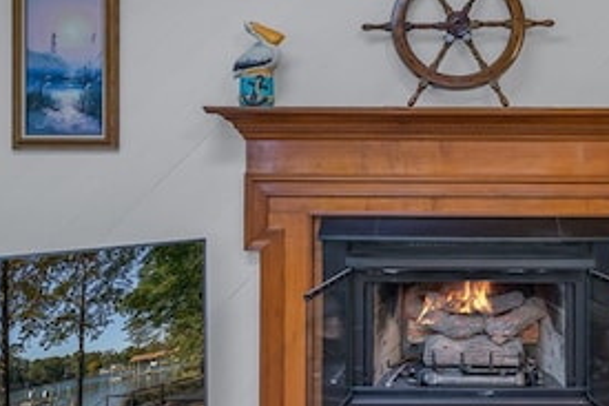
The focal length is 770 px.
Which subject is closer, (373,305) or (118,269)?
(118,269)

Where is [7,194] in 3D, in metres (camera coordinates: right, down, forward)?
(-1.03, -0.04, 2.99)

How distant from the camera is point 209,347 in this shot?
9.47ft

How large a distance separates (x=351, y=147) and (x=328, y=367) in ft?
2.54

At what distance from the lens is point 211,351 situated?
9.46ft

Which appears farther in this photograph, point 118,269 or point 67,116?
point 67,116

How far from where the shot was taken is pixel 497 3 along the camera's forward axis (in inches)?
102

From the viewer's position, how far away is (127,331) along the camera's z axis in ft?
7.91

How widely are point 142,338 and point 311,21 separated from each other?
118 cm

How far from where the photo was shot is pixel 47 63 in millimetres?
2891

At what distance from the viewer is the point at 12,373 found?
2.22 m

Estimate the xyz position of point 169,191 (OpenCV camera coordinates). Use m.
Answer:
(-0.46, -0.04, 2.88)

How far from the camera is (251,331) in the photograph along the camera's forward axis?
2860mm

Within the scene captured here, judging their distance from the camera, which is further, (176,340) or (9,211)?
(9,211)

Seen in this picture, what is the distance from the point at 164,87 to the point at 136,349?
3.06ft

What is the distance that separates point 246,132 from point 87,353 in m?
0.86

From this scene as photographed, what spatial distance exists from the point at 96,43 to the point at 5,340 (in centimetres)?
112

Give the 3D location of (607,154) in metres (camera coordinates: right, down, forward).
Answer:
(1.05, -0.17, 2.52)

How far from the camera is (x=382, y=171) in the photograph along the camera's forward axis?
2.68 m

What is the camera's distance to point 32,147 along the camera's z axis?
295cm

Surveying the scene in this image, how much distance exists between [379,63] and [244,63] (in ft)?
1.52
